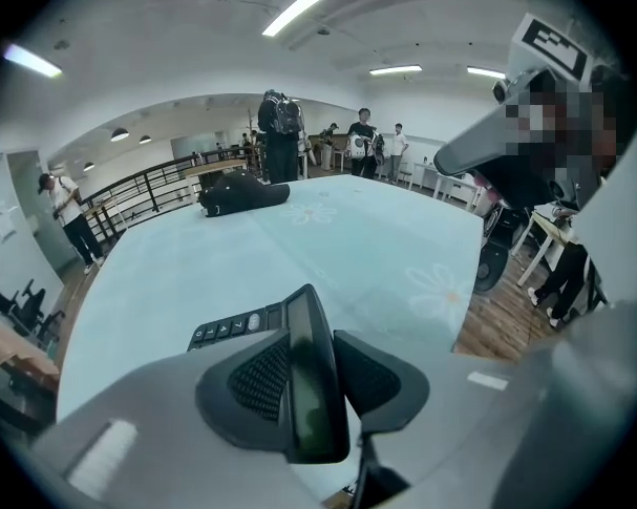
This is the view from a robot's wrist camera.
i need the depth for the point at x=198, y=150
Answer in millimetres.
5662 millimetres.
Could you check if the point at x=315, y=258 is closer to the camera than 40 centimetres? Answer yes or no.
Yes.
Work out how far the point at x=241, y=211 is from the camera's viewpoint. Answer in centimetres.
45 centimetres.
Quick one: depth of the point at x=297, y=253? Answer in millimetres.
295 millimetres.
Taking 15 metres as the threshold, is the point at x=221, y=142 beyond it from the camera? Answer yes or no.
No.
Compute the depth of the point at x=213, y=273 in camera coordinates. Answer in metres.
0.24 metres.
